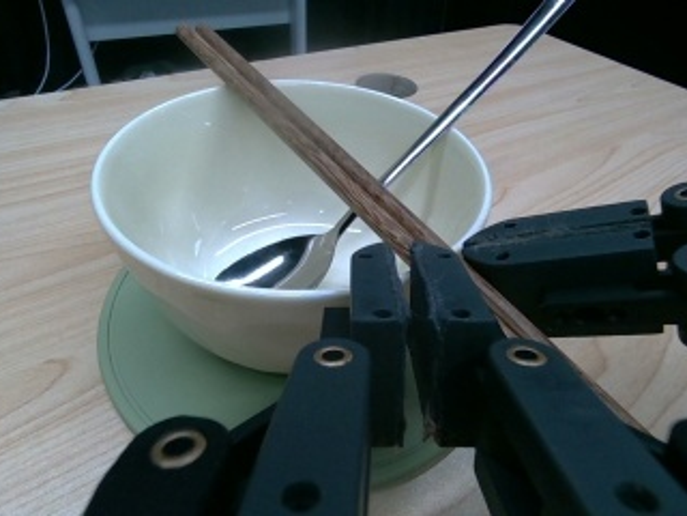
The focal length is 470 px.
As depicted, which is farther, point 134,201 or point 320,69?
point 320,69

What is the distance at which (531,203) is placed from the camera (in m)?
0.260

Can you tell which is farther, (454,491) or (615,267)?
(454,491)

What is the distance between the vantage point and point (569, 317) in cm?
9.2

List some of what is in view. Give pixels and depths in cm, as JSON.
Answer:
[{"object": "metal spoon", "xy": [278, 263], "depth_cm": 16.4}, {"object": "green coaster", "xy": [142, 360], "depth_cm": 16.8}, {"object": "chopsticks", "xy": [329, 162], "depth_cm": 13.2}]

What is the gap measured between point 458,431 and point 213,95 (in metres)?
0.159

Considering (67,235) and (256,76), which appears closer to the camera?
(256,76)

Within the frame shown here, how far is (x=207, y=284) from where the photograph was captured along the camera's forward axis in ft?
0.347

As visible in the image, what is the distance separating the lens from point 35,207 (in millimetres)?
233

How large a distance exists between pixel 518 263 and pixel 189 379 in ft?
0.395

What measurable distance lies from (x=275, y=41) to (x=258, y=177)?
6.115ft

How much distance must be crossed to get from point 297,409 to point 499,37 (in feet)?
1.731

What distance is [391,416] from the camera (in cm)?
6.8

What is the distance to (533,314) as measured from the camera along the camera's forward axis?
96 mm

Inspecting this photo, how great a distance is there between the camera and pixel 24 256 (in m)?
0.207

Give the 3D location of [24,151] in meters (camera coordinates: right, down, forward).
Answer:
(-0.182, -0.061, 0.269)

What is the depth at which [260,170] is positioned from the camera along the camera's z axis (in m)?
0.202

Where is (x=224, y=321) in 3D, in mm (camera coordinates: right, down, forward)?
(-30, 16, 117)
